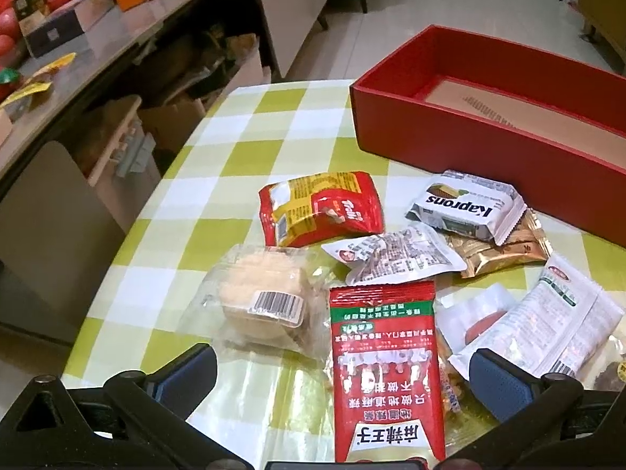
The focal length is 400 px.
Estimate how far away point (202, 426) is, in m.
0.232
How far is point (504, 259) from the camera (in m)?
0.268
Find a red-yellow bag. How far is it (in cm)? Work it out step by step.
Pixel: (320, 208)
Opposite edges: (260, 218), (379, 198)
Size in pixels = √((379 - 260)² + (218 - 198)²) = 121 px
Actual size ≈ 9.7 cm
Depth = focal length × actual size / size in pixels = 400 × 9.7 / 121 = 32.1 cm
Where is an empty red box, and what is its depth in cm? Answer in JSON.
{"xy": [512, 139], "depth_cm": 26.4}
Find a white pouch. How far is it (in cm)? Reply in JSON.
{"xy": [554, 326], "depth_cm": 21.1}
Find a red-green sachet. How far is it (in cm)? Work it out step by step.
Pixel: (384, 369)
Opposite edges: (332, 376), (440, 371)
Size in pixels = √((440 - 332)² + (376 - 371)²) = 108 px
Actual size ≈ 5.7 cm
Depth = focal length × actual size / size in pixels = 400 × 5.7 / 108 = 21.1 cm
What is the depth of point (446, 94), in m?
0.414
